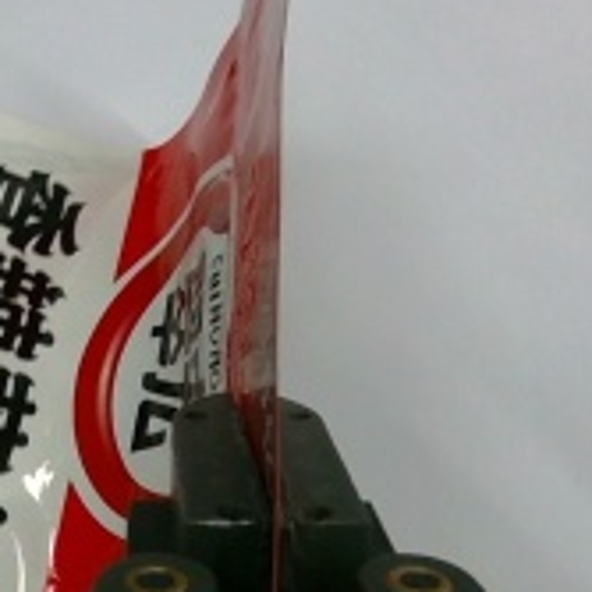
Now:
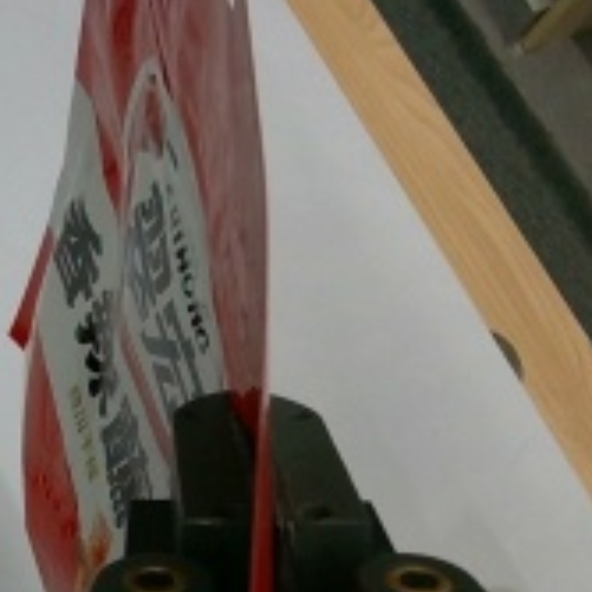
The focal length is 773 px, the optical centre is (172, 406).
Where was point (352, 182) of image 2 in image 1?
out of view
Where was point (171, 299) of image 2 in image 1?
moved
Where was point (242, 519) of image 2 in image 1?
on the gripper
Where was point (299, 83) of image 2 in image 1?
out of view
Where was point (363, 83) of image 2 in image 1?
out of view
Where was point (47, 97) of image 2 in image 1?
out of view
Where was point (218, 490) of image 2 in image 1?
on the gripper
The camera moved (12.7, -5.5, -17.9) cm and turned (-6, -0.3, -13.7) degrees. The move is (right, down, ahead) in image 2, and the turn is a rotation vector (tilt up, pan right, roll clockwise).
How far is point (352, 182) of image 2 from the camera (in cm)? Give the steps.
Match in image 1: out of view, so can't triangulate
Depth ≈ 47.9 cm
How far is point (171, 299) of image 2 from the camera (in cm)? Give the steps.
Match in image 1: it moved, so can't triangulate
Depth ≈ 14.0 cm
